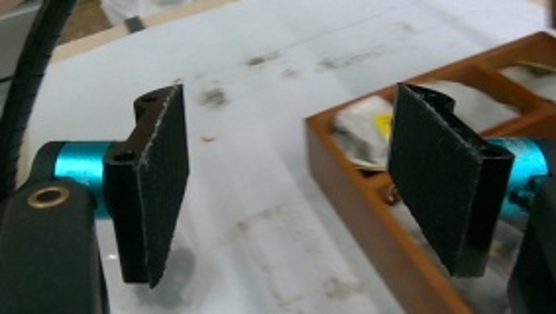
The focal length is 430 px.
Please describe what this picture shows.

Two black gripper jaws with blue metallic joints are held above a stained, pale surface, with a brown compartmented box holding assorted items on the right.

The surface at [36, 138] — depth? Measure in centimeters. Return JSON.

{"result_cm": 37.2}

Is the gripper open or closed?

The gripper is open.

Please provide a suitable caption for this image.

A robotic gripper is positioned over a worn white surface beside a divided brown box.

Give me the depth of the spot @ [160, 305]. Measure in centimeters. Return JSON.

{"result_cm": 24.8}

Can you tell me whether the surface at [279, 212] or the surface at [276, 95] is closer to the camera? Return JSON.

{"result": "surface at [279, 212]"}

